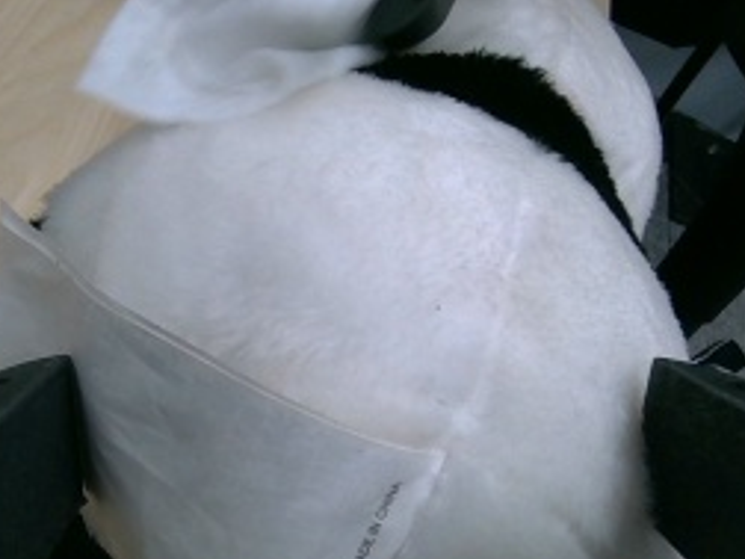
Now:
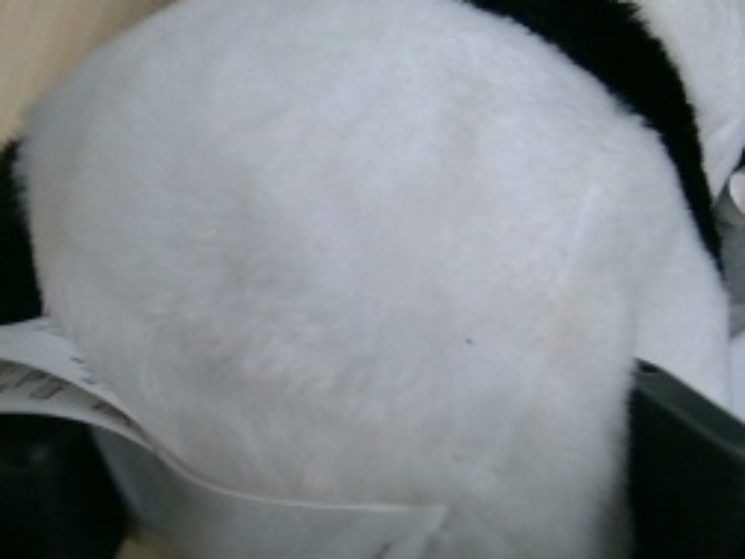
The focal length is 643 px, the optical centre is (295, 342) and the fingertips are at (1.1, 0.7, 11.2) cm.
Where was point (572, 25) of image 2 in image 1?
[490, 92]
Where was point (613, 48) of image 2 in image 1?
[526, 106]
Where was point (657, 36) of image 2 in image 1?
[562, 94]
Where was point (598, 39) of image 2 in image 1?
[513, 99]
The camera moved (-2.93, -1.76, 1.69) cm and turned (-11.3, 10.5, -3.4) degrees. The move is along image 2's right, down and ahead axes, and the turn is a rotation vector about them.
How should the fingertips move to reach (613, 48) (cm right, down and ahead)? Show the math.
In image 1: (526, 106)
Lens distortion: small
With the camera's turn undone = (526, 106) rotated by (11.3, -10.5, 3.4) degrees = (432, -22)
Disparity in x = 432 - 613 = -181 px
Pixels from centre = 432 - 295 = 137 px
Depth = (focal length * move right - pixels from centre * move ahead) / disparity = (643 * (-2.93) - 137 * 1.69) / (-181) = (-1883.99 - 231.53) / (-181) = -2115.52 / (-181) = 11.7 cm
Right of the camera = (x - centre x) * depth / focal length = (613 - 295) * 11.7 / 643 = 5.8 cm
Down from the camera = (y - centre y) * depth / focal length = (48 - 342) * 11.7 / 643 = -5.3 cm
From the fingertips = (right, down, depth) - fingertips = (5.8, -5.3, 11.7) - (1.1, 0.7, 11.2) = (4.7, -6.0, 0.5) cm
Between the fingers? no
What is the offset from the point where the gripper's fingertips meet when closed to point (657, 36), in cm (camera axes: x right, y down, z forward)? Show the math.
In image 1: (562, 94)
Lens distortion: small
With the camera's turn undone = (562, 94) rotated by (11.3, -10.5, 3.4) degrees = (469, -30)
Disparity in x = 469 - 657 = -188 px
Pixels from centre = 469 - 295 = 174 px
Depth = (focal length * move right - pixels from centre * move ahead) / disparity = (643 * (-2.93) - 174 * 1.69) / (-188) = (-1883.99 - 294.06) / (-188) = -2178.05 / (-188) = 11.6 cm
Right of the camera = (x - centre x) * depth / focal length = (657 - 295) * 11.6 / 643 = 6.5 cm
Down from the camera = (y - centre y) * depth / focal length = (36 - 342) * 11.6 / 643 = -5.5 cm
From the fingertips = (right, down, depth) - fingertips = (6.5, -5.5, 11.6) - (1.1, 0.7, 11.2) = (5.4, -6.2, 0.4) cm
Between the fingers? no
